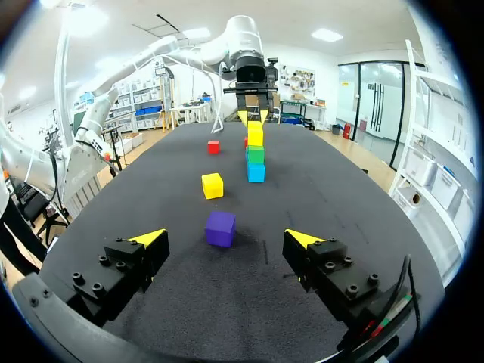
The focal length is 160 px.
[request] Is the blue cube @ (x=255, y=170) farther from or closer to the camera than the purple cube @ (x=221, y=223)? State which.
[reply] Farther
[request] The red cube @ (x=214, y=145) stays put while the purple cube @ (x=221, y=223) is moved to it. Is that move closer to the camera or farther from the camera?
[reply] Farther
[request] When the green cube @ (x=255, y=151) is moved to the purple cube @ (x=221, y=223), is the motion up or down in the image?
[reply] Down
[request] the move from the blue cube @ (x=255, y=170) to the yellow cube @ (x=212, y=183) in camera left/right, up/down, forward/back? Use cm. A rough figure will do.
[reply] 8 cm left, 2 cm down, 5 cm back
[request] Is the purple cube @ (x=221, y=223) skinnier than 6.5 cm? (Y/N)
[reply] Y
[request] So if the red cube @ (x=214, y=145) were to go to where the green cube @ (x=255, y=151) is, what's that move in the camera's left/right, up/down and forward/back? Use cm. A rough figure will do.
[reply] 9 cm right, 4 cm down, 13 cm back
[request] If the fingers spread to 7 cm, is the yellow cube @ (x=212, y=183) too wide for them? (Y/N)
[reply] N
